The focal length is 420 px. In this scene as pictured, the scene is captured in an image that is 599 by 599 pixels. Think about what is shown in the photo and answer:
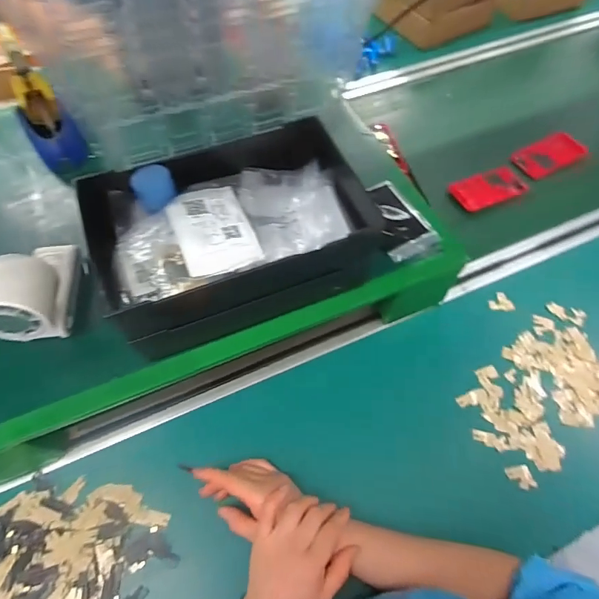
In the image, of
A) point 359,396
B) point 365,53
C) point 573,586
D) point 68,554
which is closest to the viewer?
point 573,586

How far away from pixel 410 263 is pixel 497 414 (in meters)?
0.214

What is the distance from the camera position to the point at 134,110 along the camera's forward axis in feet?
1.170

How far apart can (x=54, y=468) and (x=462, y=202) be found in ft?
2.198

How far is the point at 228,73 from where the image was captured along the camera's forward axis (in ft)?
1.157

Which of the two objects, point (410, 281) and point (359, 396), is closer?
point (410, 281)

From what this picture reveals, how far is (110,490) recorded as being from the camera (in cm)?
46.5

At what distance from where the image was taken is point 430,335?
58.1 cm

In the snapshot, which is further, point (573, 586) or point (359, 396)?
point (359, 396)

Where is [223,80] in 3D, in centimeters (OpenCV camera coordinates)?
(-6.5, -18.8, 35.8)

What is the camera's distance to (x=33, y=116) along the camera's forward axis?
51.5 centimetres

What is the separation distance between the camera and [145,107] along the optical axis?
35.6cm

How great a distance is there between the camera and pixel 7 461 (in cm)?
47.5

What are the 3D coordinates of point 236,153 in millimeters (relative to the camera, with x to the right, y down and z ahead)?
(-72, -168, 479)

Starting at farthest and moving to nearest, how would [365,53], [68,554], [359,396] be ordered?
1. [365,53]
2. [359,396]
3. [68,554]

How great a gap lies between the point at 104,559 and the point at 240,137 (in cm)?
46.1

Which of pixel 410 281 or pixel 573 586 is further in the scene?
pixel 410 281

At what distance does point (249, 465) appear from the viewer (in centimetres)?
46.4

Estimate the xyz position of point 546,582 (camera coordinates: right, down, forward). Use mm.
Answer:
(203, 232, 342)

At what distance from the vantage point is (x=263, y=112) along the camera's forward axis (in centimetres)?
42.0

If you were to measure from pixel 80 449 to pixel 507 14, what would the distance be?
115.3cm

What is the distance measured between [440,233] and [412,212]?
0.149ft

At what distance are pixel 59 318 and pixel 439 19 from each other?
0.912m
